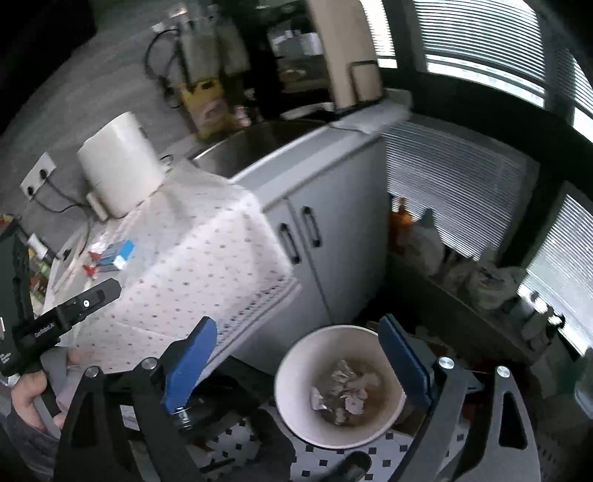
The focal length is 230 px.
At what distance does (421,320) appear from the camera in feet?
3.037

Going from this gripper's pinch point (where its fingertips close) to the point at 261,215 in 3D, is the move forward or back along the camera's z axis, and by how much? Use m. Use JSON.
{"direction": "forward", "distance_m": 0.246}

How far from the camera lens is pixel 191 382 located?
0.258 feet

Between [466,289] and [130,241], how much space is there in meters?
0.962

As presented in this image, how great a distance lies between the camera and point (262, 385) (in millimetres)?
831

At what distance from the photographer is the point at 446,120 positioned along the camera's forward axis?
0.428m

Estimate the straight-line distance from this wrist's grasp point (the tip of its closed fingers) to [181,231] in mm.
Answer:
297

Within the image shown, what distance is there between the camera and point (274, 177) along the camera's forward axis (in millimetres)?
378

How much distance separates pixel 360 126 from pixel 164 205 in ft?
1.540

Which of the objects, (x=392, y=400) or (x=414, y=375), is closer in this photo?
(x=414, y=375)

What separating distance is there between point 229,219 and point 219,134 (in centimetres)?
52.7

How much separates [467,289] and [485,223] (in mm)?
235

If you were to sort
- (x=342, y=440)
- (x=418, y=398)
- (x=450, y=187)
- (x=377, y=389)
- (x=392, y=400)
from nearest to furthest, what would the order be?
(x=418, y=398) → (x=342, y=440) → (x=392, y=400) → (x=377, y=389) → (x=450, y=187)

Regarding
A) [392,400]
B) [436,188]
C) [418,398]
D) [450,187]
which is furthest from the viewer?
[436,188]

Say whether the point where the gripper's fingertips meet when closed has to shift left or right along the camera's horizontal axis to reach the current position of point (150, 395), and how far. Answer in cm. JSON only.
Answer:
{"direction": "left", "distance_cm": 5.0}

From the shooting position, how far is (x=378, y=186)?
0.583m

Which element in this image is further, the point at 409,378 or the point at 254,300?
the point at 254,300

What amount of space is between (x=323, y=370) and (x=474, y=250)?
2.070ft

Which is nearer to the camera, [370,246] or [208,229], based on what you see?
[208,229]

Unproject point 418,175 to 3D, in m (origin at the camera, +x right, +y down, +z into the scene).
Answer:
(0.405, -0.261, 0.647)

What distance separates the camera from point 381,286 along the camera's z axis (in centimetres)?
100.1

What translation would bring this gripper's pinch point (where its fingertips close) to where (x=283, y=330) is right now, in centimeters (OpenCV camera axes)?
(-4.1, 19.9, 54.4)

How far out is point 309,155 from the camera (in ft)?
1.311

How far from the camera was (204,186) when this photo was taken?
414 mm

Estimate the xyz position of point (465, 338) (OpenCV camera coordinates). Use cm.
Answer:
(69.8, 34.7, 70.3)

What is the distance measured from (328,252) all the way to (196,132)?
64.9 centimetres

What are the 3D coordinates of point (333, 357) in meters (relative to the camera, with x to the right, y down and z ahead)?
(0.092, 0.261, 0.529)
